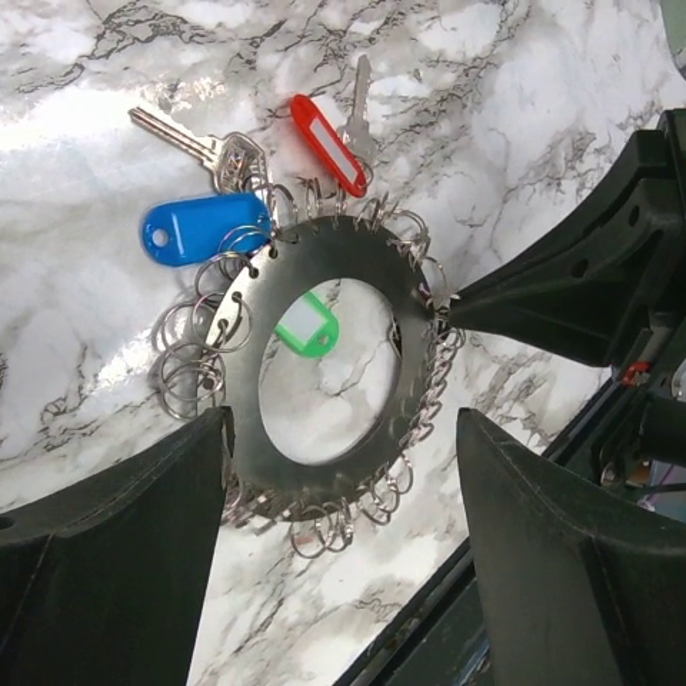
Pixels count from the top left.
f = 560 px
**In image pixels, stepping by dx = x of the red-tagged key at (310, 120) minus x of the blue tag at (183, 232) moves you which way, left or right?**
right

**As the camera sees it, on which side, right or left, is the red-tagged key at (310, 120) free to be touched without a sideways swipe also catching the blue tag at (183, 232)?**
right

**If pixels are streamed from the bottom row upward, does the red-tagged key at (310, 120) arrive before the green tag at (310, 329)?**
no

